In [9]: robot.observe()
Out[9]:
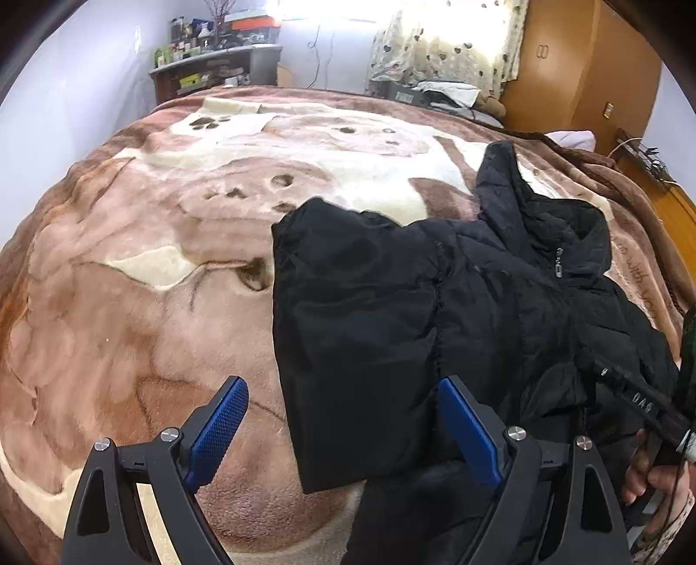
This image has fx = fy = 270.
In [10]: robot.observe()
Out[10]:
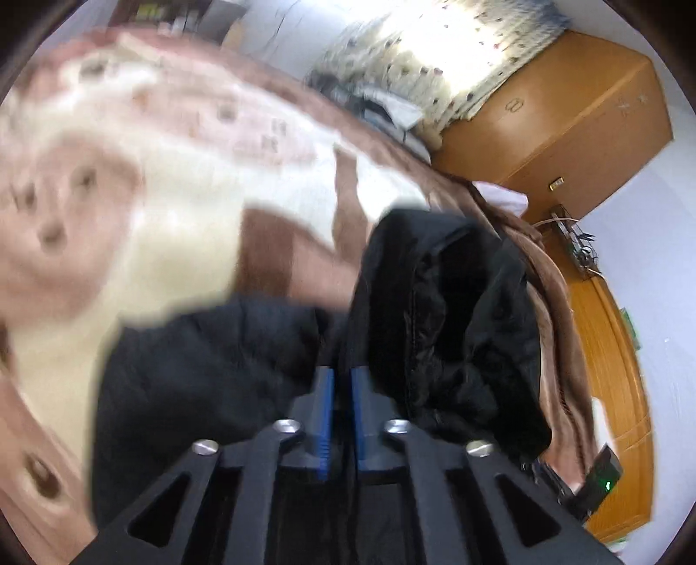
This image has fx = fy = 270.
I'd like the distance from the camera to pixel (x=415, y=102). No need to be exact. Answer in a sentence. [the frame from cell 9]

Looking through the camera, pixel (x=415, y=102) is about 1136 millimeters away.

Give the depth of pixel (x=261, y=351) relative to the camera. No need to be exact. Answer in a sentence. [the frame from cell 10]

The z-distance from the camera to pixel (x=261, y=351) is 188 millimeters.

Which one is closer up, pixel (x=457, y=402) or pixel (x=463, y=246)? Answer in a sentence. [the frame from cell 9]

Between pixel (x=457, y=402) and pixel (x=463, y=246), the one more in the foreground is pixel (x=457, y=402).

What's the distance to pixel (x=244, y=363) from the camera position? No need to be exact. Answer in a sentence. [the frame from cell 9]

The distance from the camera to pixel (x=244, y=363) is 214 millimeters.

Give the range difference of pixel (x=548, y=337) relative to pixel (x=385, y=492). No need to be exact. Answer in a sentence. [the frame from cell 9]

Pixel (x=548, y=337) is farther from the camera than pixel (x=385, y=492) by 30 millimeters.

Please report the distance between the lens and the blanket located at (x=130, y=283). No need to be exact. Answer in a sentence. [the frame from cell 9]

From the lens, the blanket located at (x=130, y=283) is about 217 millimeters away.

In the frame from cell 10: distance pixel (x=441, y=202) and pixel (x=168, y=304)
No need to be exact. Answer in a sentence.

The estimated distance from pixel (x=168, y=304) to pixel (x=441, y=202) is 787 millimeters.

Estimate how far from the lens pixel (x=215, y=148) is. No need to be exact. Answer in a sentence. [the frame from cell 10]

From the lens, pixel (x=215, y=148) is about 296 millimeters away.

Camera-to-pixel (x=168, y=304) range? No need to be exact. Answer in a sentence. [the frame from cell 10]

Along the camera's viewing axis, pixel (x=168, y=304) is 177 millimeters out.

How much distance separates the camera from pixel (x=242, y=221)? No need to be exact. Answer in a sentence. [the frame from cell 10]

The estimated depth of pixel (x=242, y=221) from the camera is 257 millimeters.

